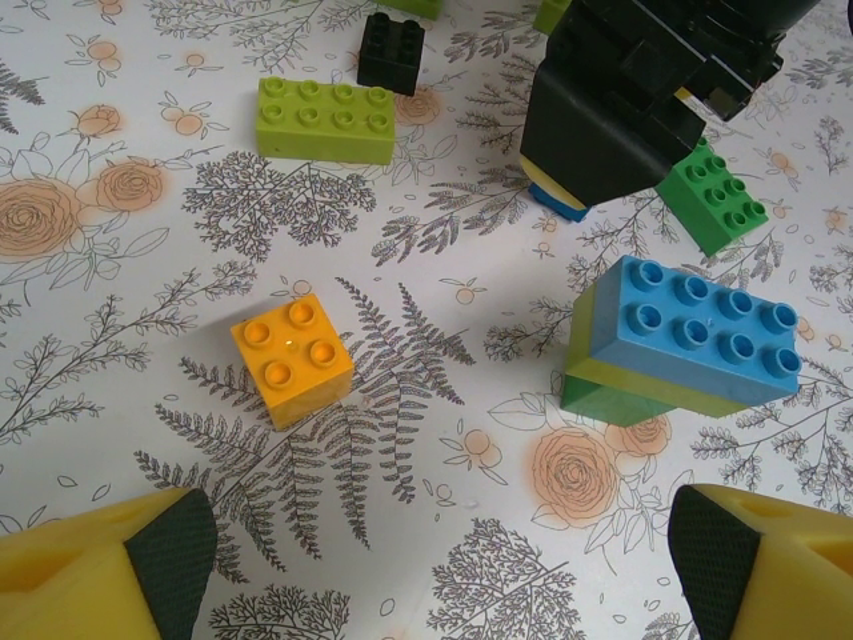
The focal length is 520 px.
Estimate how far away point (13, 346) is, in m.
0.19
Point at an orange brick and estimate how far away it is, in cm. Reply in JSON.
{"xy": [295, 354], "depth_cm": 17.5}
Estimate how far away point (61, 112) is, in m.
0.24
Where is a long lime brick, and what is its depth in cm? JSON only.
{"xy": [584, 367], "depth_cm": 18.0}
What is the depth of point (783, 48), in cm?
37.3
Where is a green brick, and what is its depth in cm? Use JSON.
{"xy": [309, 120], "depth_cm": 23.6}
